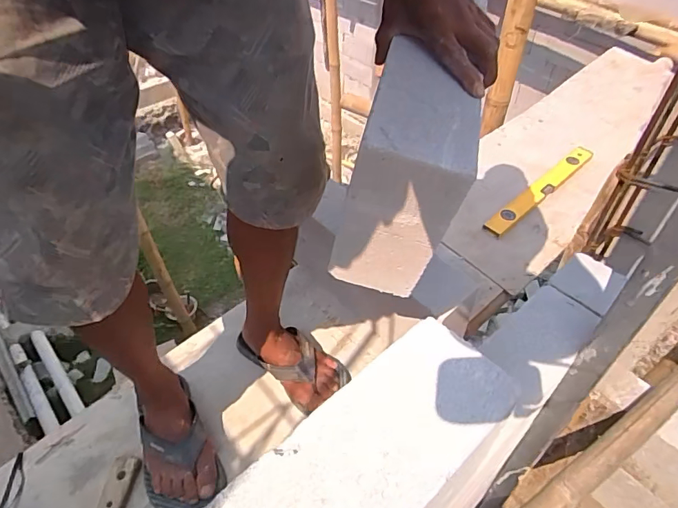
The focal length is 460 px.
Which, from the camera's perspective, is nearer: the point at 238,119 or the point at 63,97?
the point at 63,97

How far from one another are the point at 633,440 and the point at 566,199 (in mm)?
621

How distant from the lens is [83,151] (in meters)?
0.424

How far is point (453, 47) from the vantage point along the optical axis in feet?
1.424

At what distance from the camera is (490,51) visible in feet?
1.460

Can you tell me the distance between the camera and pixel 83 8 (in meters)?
0.399

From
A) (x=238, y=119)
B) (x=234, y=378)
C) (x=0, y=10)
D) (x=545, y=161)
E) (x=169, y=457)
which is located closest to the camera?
(x=0, y=10)

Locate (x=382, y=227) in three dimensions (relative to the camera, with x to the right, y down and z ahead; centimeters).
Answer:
(4.3, -2.5, 43.4)

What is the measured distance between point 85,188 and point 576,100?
5.461 ft

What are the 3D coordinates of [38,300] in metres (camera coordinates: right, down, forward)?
(-0.292, 0.046, 0.463)

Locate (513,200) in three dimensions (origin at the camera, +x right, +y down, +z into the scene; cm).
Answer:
(46.8, -14.1, 119.2)

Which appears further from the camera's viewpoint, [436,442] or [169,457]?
[169,457]

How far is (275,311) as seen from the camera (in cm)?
80.3

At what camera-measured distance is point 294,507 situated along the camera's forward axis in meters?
0.291

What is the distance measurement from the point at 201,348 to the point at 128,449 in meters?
0.211

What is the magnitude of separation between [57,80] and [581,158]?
4.313 feet

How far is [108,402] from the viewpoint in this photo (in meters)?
0.825

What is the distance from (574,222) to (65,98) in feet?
3.627

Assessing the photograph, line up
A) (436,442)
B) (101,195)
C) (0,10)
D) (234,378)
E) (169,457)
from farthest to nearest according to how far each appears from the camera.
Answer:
(234,378), (169,457), (101,195), (0,10), (436,442)

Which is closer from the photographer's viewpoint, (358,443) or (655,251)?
(358,443)

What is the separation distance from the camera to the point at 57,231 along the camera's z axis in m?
0.421

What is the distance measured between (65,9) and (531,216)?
3.447 ft

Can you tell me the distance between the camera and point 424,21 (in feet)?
1.471
